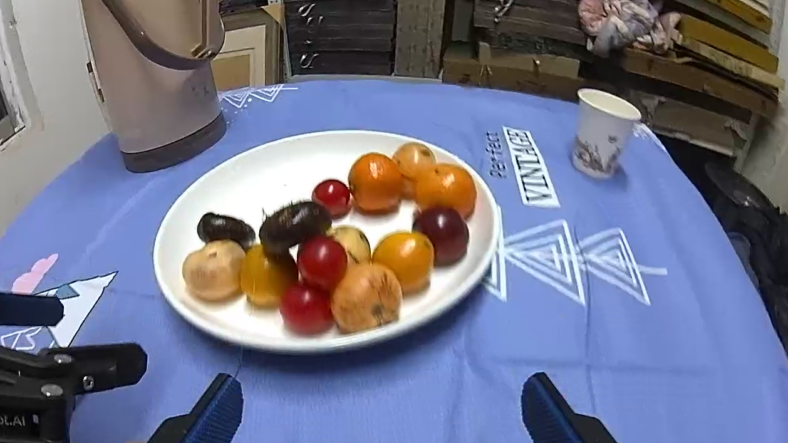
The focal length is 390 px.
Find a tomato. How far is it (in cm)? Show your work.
Position in the image: (322, 261)
Edges: (306, 284), (337, 241)
Size in the image = sqrt((337 - 306)**2 + (284 - 241)**2) = 53 px
Actual size ~ 2.9 cm
Distance from the camera = focal length * actual size / size in the image = 390 * 2.9 / 53 = 21.3 cm
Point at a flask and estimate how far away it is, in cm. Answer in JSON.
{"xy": [155, 39], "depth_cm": 31.4}
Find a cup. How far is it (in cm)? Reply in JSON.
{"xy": [603, 133], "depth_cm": 33.1}
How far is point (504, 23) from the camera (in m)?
1.01
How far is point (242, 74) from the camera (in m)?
1.19
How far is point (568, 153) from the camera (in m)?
0.41
